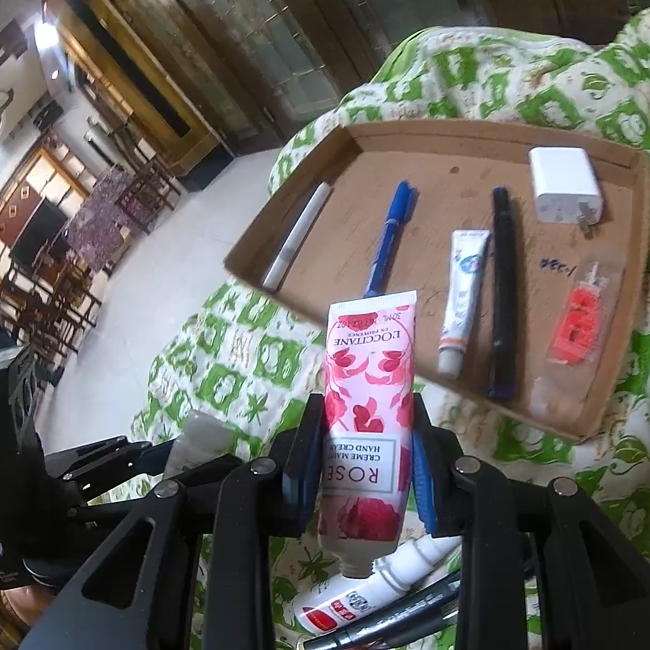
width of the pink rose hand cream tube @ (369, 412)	3 cm
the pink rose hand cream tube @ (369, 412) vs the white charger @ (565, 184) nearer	The pink rose hand cream tube
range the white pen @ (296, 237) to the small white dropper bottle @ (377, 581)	28 cm
